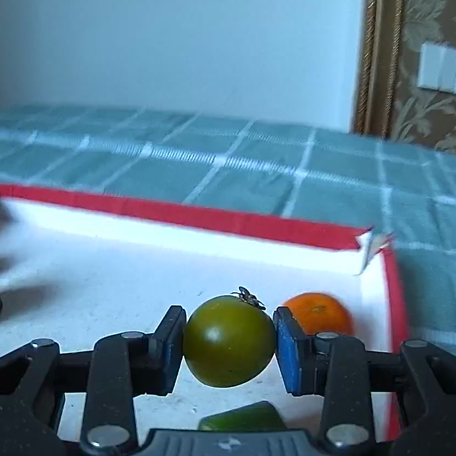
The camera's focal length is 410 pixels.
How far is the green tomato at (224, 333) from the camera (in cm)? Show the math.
Physical size ~ 2.9 cm
Endpoints: (208, 300), (248, 380)
Size in the image = sqrt((248 - 208)**2 + (380 - 300)**2) = 89 px
Distance = focal length * physical size / size in the image = 410 * 2.9 / 89 = 13.4 cm
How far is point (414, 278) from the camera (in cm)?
27.8
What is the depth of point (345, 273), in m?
0.273
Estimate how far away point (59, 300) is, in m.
0.242
